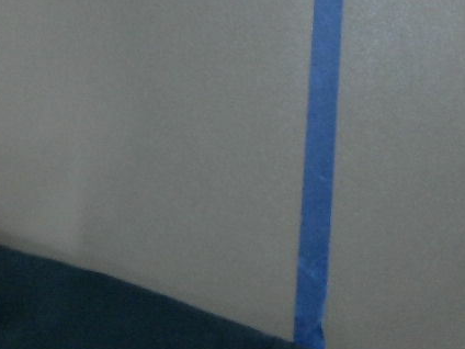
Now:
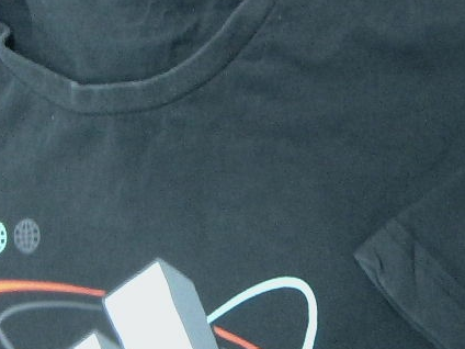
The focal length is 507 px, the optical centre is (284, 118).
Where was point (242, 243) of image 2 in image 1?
out of view
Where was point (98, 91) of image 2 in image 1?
out of view
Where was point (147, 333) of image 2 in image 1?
out of view
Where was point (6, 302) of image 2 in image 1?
out of view
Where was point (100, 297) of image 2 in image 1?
out of view
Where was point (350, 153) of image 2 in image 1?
out of view
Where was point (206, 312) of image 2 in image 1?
out of view
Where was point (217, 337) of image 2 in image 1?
out of view
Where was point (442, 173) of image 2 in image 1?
out of view
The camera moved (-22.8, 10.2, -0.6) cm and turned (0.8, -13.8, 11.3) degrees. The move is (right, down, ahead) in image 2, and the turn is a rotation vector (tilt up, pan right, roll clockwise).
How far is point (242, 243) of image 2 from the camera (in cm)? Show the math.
Match in image 1: out of view, so can't triangulate
Depth ≈ 23.9 cm
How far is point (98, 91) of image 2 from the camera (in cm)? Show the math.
Match in image 1: out of view, so can't triangulate
Depth ≈ 26.6 cm
